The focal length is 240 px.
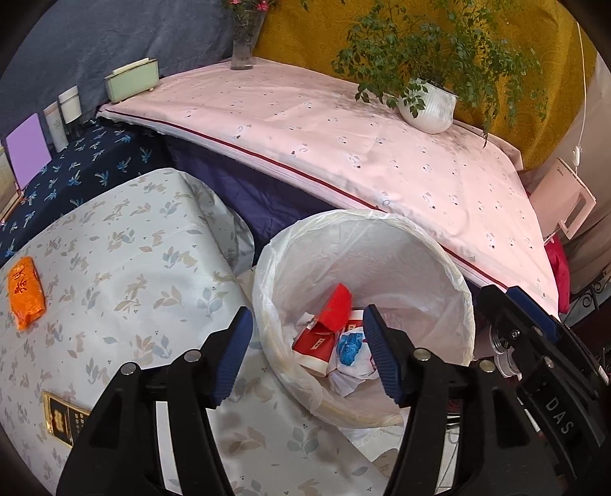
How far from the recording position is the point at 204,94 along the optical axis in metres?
0.50

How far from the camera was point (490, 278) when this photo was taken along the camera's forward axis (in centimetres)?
25.6

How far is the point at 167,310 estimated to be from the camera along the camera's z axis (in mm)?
198

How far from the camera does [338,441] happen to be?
15.0 centimetres

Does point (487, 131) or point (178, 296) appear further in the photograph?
point (487, 131)

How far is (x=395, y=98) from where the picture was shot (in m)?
0.47

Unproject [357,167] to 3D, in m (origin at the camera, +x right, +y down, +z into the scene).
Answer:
(0.074, -0.117, 0.323)

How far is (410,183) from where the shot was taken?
1.081 feet

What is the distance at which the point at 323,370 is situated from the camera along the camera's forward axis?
328 mm

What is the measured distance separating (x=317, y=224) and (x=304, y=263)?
67 mm

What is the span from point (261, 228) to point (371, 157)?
0.43m

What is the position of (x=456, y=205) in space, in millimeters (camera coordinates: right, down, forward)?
(246, -69, 324)

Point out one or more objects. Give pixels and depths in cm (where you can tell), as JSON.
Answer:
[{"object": "green box", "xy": [132, 79]}, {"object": "black-and-gold box", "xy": [62, 419]}, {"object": "purple card", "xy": [26, 147]}, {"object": "red wrapper", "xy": [337, 305], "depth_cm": 37.4}, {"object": "pink-clothed table", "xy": [343, 145], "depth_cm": 37.4}, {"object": "orange packet", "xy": [26, 292]}]

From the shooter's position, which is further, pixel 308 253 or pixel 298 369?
pixel 308 253

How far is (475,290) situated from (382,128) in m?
0.39

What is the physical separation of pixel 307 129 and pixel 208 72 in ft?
2.25

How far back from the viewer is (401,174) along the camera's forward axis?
0.34 metres

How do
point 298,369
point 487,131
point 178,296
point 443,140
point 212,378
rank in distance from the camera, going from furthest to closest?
point 443,140
point 487,131
point 178,296
point 298,369
point 212,378
